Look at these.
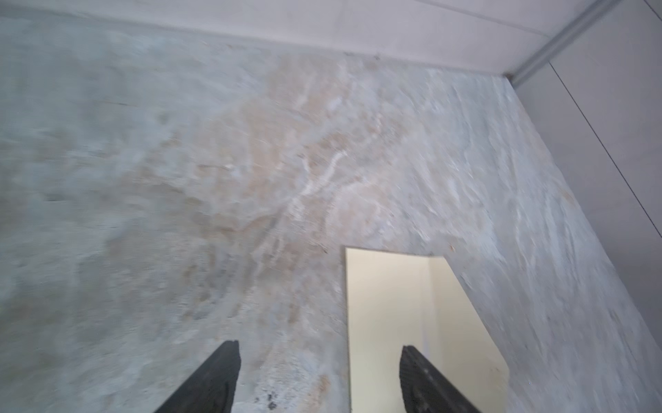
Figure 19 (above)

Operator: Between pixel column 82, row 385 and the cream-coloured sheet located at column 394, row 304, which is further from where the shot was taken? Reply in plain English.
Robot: Given the cream-coloured sheet located at column 394, row 304 and pixel column 82, row 385, the farther one from the lens is the cream-coloured sheet located at column 394, row 304.
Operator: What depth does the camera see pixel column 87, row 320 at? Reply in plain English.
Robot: The camera sees pixel column 87, row 320 at a depth of 17.3 centimetres.
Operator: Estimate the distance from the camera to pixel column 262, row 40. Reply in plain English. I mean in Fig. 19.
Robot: The camera sees pixel column 262, row 40 at a depth of 34.3 centimetres.
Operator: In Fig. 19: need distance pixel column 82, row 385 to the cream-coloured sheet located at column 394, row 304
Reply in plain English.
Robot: The actual distance between pixel column 82, row 385 and the cream-coloured sheet located at column 394, row 304 is close to 25.9 centimetres.
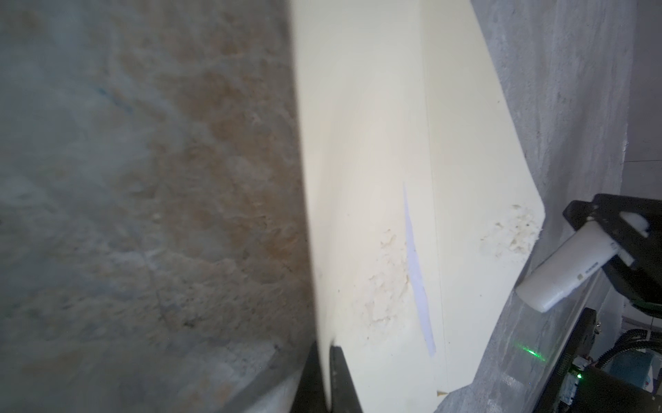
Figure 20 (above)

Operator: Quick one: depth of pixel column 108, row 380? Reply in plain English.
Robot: Pixel column 108, row 380 appears at a camera distance of 6.4 centimetres.
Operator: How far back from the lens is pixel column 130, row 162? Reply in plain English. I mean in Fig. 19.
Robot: Pixel column 130, row 162 is at a depth of 21.9 centimetres.
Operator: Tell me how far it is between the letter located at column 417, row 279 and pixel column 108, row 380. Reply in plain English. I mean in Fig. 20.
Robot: The letter located at column 417, row 279 and pixel column 108, row 380 sit about 12.2 centimetres from each other.
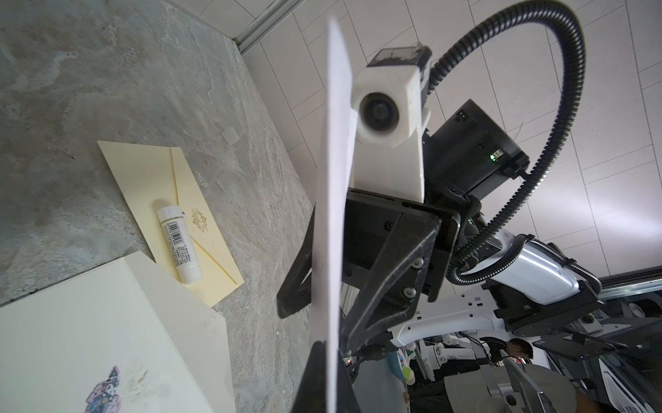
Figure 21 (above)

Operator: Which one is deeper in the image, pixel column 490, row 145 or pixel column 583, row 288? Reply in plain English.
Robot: Of the two, pixel column 583, row 288 and pixel column 490, row 145, the farther is pixel column 583, row 288.
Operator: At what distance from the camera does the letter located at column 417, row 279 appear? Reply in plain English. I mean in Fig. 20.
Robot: The distance between the lens and the letter located at column 417, row 279 is 11.9 centimetres.
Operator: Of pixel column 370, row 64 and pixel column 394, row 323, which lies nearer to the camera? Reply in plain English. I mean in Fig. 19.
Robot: Comparing pixel column 370, row 64 with pixel column 394, row 323, the nearer to the camera is pixel column 394, row 323.
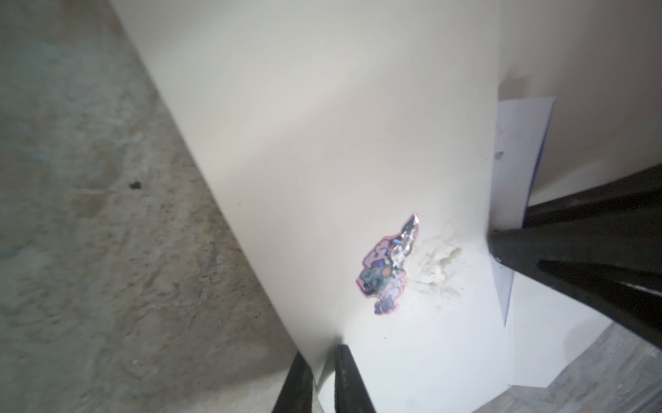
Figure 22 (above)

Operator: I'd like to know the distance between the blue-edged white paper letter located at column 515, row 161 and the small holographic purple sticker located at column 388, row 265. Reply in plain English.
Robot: The distance of the blue-edged white paper letter located at column 515, row 161 from the small holographic purple sticker located at column 388, row 265 is about 6.3 centimetres.
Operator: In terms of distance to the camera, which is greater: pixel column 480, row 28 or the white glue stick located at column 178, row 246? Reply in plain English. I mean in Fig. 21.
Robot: Measured from the camera, the farther of pixel column 480, row 28 and the white glue stick located at column 178, row 246 is the white glue stick located at column 178, row 246.
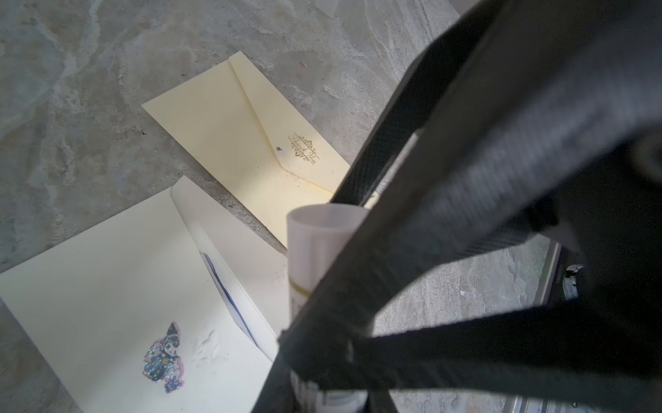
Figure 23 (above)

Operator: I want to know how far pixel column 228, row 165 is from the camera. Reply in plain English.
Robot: Along the camera's viewing axis, pixel column 228, row 165 is 20.6 centimetres out.
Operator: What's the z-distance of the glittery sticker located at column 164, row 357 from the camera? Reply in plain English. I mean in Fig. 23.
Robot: Along the camera's viewing axis, the glittery sticker located at column 164, row 357 is 16.1 centimetres out.
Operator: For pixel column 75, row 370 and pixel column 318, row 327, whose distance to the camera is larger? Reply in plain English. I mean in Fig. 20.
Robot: Of the pair pixel column 75, row 370 and pixel column 318, row 327, the one farther out is pixel column 318, row 327.
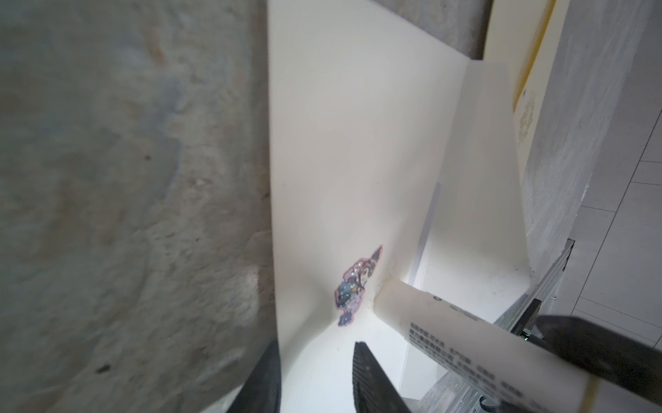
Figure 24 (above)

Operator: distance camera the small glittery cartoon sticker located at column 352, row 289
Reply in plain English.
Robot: The small glittery cartoon sticker located at column 352, row 289 sits 11.2 centimetres from the camera.
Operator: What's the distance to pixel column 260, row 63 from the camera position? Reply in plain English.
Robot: Pixel column 260, row 63 sits 6.2 centimetres from the camera.
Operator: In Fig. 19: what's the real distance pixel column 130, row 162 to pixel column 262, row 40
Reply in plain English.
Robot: As the crow flies, pixel column 130, row 162 to pixel column 262, row 40 is 25.1 centimetres.
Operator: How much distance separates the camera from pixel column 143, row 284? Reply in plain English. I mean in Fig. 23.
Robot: Pixel column 143, row 284 sits 16.7 centimetres from the camera.
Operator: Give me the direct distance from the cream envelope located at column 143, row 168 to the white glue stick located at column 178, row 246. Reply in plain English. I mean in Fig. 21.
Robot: From the cream envelope located at column 143, row 168 to the white glue stick located at column 178, row 246 it is 10.7 centimetres.
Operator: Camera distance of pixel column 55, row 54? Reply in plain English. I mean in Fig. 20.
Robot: The picture puts pixel column 55, row 54 at a depth of 5.0 centimetres.
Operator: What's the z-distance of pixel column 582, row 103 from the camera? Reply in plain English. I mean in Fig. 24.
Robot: The camera's distance to pixel column 582, row 103 comes out to 25.3 centimetres.
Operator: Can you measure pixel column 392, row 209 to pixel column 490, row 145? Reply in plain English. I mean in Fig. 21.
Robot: A string stretched from pixel column 392, row 209 to pixel column 490, row 145 would measure 9.7 centimetres.
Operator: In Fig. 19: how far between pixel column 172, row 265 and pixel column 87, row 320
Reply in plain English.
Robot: distance from pixel column 172, row 265 to pixel column 87, row 320 is roughly 6.4 centimetres
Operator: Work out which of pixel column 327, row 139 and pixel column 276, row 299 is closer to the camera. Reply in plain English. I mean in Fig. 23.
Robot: Comparing pixel column 327, row 139 with pixel column 276, row 299, the nearer to the camera is pixel column 276, row 299.
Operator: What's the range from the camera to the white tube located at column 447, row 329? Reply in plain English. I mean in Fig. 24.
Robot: The camera is separated from the white tube located at column 447, row 329 by 10.0 centimetres.
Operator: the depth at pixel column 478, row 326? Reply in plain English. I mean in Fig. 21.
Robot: Measured from the camera, pixel column 478, row 326 is 39.1 centimetres away.
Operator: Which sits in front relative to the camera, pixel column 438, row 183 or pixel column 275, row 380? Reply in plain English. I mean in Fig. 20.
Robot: Weighing pixel column 438, row 183 against pixel column 275, row 380 for camera distance, the nearer is pixel column 275, row 380.
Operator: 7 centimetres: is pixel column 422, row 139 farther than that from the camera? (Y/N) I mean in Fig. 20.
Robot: Y
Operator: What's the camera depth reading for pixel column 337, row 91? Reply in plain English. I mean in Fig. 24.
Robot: The z-distance from the camera to pixel column 337, row 91 is 7.3 centimetres.
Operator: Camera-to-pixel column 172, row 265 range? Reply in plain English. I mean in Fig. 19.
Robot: The range from the camera to pixel column 172, row 265 is 20.2 centimetres.
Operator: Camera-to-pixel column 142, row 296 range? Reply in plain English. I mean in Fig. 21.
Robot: Along the camera's viewing axis, pixel column 142, row 296 is 25.0 centimetres out.
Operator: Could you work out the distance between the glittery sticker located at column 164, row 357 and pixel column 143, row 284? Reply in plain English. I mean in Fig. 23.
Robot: Going straight from the glittery sticker located at column 164, row 357 to pixel column 143, row 284 covers 5.1 centimetres.
